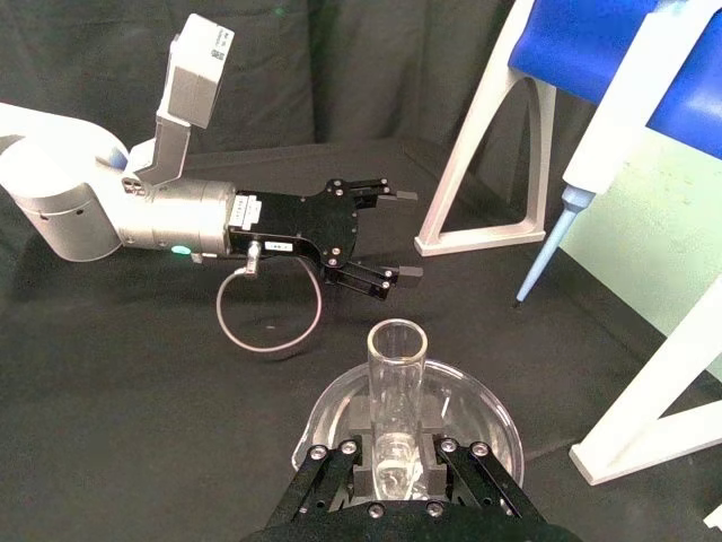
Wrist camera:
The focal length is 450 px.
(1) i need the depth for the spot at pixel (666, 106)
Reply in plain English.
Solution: Looking through the camera, the spot at pixel (666, 106) is about 0.268 meters away.
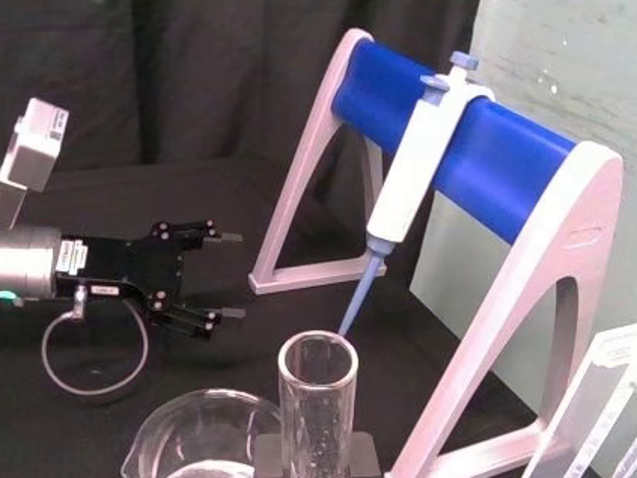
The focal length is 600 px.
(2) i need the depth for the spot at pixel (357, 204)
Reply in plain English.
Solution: Looking through the camera, the spot at pixel (357, 204) is about 1.049 meters away.
